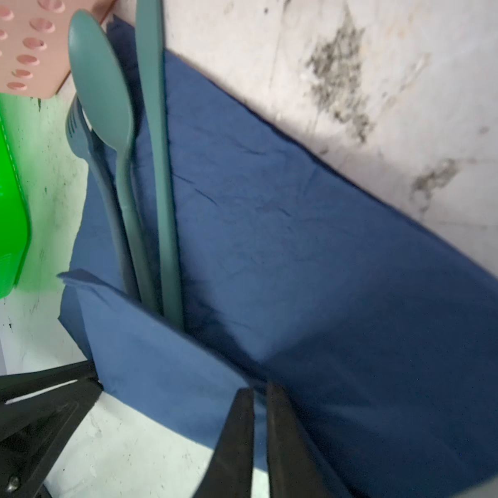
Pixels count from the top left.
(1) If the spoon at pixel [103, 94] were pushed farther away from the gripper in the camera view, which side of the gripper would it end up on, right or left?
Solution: Left.
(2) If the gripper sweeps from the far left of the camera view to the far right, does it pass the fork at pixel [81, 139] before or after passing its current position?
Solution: Before.
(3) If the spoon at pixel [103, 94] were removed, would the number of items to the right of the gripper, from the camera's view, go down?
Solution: No.
